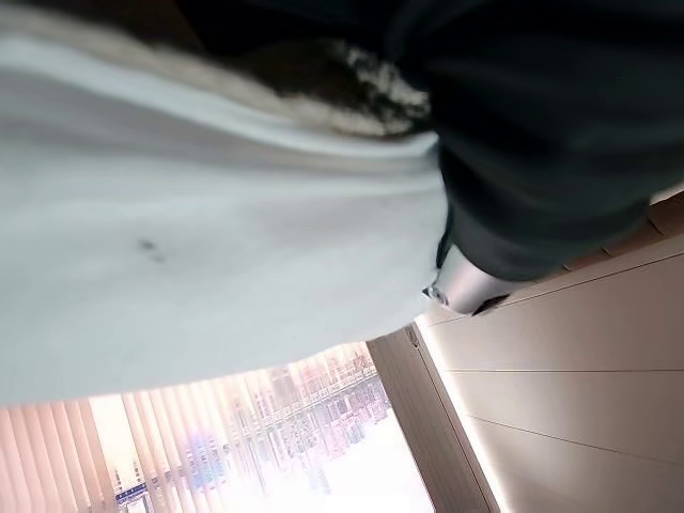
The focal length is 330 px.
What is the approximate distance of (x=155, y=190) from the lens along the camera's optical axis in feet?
0.309

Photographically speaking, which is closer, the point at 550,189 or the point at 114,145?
the point at 114,145

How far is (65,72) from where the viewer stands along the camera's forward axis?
0.301ft

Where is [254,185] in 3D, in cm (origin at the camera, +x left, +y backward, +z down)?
(3.0, -10.6, -2.9)

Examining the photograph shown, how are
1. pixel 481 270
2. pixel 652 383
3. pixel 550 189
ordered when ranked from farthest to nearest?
pixel 652 383
pixel 481 270
pixel 550 189

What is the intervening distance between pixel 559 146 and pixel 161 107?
4.21 inches

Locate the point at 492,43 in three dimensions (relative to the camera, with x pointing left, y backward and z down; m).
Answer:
(-0.035, -0.081, -0.057)

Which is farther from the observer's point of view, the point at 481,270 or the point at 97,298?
the point at 481,270

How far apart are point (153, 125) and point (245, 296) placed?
0.075m

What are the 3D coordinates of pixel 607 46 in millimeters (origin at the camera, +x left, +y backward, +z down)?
(-53, -68, -48)

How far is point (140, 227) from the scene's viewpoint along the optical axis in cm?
10.0

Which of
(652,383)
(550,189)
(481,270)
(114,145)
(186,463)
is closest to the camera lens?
(114,145)

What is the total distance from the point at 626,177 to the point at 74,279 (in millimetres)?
173

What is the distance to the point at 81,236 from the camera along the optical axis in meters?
0.095

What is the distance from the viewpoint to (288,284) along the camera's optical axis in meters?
0.146

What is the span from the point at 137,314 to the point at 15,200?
0.055 meters

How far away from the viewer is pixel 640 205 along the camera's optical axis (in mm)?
122

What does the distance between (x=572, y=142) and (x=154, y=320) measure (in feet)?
0.507

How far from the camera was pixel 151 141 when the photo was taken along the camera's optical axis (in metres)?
0.085

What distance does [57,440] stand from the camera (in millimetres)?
1369

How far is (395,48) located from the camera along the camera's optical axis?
90 mm

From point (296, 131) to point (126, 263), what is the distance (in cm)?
6.9

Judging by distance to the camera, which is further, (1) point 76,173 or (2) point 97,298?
(2) point 97,298
